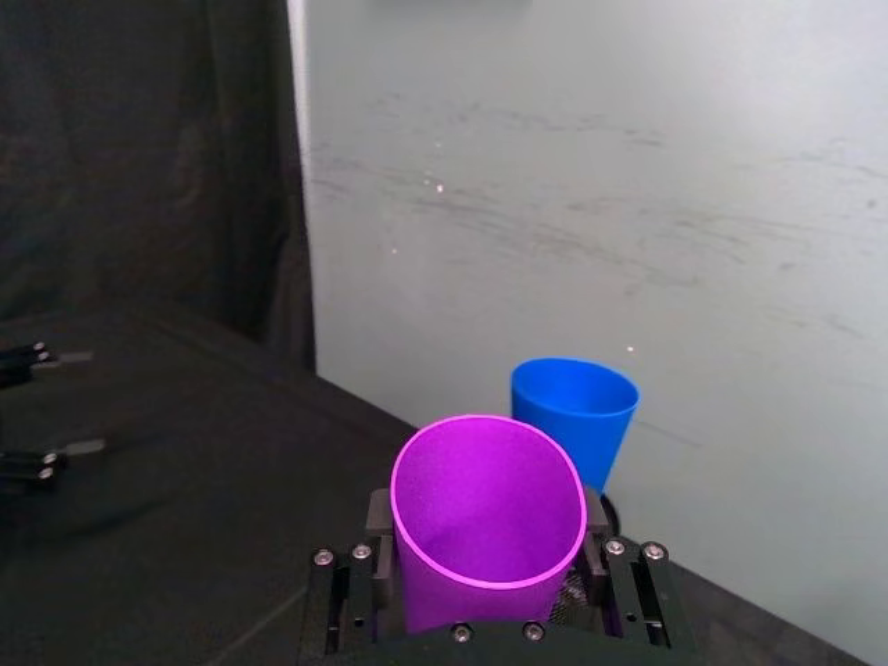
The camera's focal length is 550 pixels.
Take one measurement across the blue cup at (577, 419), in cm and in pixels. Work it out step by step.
Real size ≈ 5.5 cm
Endpoints: (512, 394), (622, 437)
Size in pixels = √((622 − 512)² + (437 − 394)²) = 118 px
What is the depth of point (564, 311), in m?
0.71
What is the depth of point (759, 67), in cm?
50.6
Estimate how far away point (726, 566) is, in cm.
66.4
